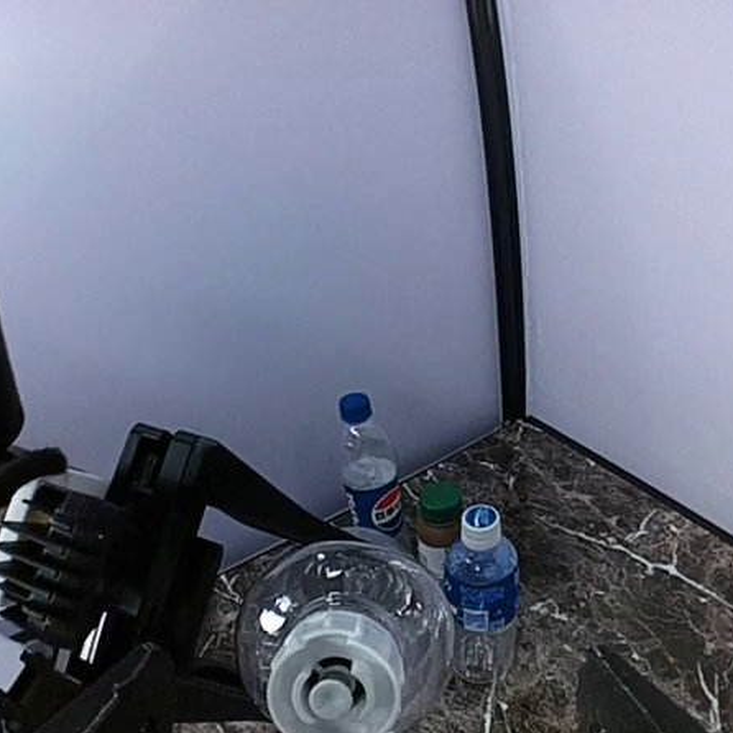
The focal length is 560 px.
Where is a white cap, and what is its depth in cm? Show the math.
Location: (480, 521)
Opposite edges: (481, 505), (481, 549)
Size in pixels = 549 - 505 = 44 px
Real size ~ 3.5 cm
Depth = focal length * real size / size in pixels = 560 * 3.5 / 44 = 44.5 cm
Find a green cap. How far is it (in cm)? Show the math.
Location: (441, 500)
Opposite edges: (421, 504), (462, 504)
Size in pixels = 462 - 421 = 41 px
Real size ~ 3.7 cm
Depth = focal length * real size / size in pixels = 560 * 3.7 / 41 = 50.5 cm
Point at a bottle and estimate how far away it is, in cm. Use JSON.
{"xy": [484, 590], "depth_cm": 42.4}
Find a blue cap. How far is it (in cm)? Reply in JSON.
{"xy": [357, 410], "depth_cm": 54.6}
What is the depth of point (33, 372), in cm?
51.7
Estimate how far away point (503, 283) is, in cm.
80.8
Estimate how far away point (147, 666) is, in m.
0.084
